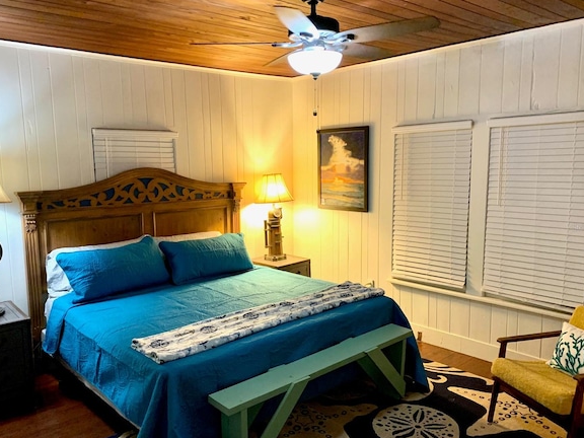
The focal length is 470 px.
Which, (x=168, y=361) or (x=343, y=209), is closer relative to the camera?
(x=168, y=361)

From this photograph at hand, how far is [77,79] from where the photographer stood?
362 cm

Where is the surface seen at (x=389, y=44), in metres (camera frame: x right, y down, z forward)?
(0.75, -1.34, 3.65)

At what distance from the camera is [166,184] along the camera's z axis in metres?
4.10

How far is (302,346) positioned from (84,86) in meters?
2.61

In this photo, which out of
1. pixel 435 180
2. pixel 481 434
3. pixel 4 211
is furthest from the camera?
pixel 435 180

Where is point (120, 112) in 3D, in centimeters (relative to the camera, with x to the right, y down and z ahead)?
(-141, -88, 387)

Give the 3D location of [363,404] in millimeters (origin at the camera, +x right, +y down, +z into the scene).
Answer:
(466, 1209, 3064)

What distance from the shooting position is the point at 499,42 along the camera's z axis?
11.5 ft

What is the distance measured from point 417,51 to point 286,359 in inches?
108

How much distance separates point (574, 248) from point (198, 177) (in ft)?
10.2

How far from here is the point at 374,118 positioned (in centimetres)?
436

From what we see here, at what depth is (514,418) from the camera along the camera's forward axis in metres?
2.88

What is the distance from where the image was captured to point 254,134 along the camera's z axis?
482 centimetres

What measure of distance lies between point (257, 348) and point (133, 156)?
7.31 ft

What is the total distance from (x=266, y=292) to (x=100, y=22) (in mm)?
2062

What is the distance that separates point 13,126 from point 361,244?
3.08 metres

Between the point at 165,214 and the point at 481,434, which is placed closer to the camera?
the point at 481,434

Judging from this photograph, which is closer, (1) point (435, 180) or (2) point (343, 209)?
(1) point (435, 180)

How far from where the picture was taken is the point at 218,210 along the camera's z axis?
14.8 ft

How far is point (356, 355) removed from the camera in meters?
2.71

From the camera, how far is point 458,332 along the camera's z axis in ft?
12.9

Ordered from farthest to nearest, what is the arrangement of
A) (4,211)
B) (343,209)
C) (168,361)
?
1. (343,209)
2. (4,211)
3. (168,361)
